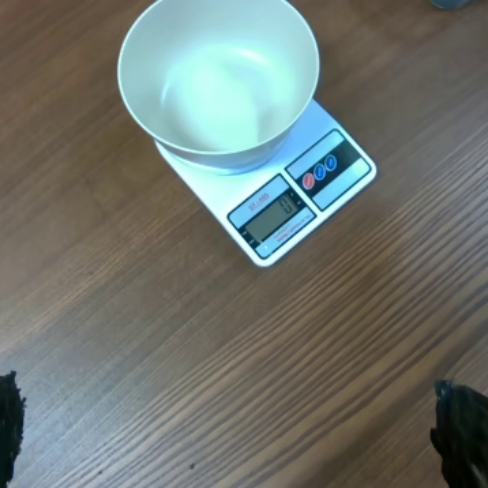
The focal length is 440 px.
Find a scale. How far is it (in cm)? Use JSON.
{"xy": [273, 202], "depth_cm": 41.9}
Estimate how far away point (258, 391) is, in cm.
39.9
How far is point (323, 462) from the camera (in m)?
0.38
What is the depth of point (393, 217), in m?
0.43
